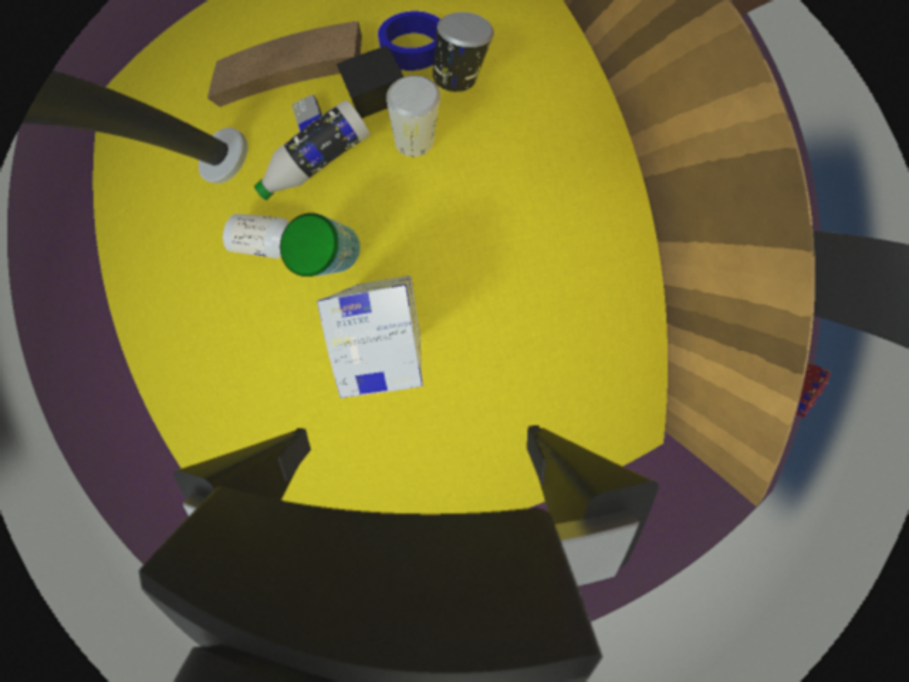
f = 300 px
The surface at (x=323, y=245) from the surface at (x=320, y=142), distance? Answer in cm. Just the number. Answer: 15.3
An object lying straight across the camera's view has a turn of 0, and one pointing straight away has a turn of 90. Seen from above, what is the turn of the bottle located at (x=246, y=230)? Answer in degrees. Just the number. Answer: 14
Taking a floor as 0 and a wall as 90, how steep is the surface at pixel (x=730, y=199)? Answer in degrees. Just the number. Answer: 90
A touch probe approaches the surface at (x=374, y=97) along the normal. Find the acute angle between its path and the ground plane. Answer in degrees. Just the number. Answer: 1
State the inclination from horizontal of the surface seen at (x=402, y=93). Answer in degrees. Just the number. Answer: 0
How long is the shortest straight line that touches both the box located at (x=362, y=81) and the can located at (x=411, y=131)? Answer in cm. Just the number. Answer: 4.0
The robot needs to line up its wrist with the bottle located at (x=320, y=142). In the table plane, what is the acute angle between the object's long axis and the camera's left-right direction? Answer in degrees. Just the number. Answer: 34
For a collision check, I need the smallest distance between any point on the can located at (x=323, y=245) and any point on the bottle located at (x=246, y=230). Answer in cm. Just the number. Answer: 0.8
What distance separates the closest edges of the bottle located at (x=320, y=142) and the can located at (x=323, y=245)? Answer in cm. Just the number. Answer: 6.8
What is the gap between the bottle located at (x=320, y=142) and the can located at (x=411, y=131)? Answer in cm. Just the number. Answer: 3.2
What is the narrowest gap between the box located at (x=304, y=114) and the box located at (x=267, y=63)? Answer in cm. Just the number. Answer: 4.6
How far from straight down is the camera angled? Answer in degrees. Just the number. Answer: 17
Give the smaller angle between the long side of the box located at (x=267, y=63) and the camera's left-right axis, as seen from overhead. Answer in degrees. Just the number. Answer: 2
